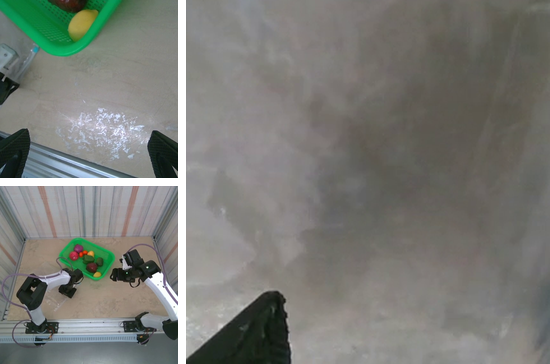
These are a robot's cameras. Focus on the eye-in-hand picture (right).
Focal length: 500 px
Give me the depth of the point at (438, 97). Roughly is fine. Answer in a sentence.

It's about 0.07m away.

Which sits further from the lens, the point at (397, 326) or the point at (306, 104)? Tell me briefly.

Looks like the point at (397, 326).

What is the distance between the camera and the point at (218, 138)? Roughly is fine. Answer in a sentence.

I'd say 0.09m.

In the actual world, the point at (486, 290) is how far from the point at (306, 104)? Roughly is fine. Tell me briefly.

Around 0.05m, point to point.

does the point at (486, 290) sit further than 0.04m away from the lens
Yes or no?

Yes.

The point at (334, 14) is how far from the camera? Roughly is fine. Tell me briefly.

About 0.07m from the camera.

Please give distance of the point at (438, 97) from the point at (397, 326). Roughly is fine. Tell me briefly.

Somewhere around 0.06m.

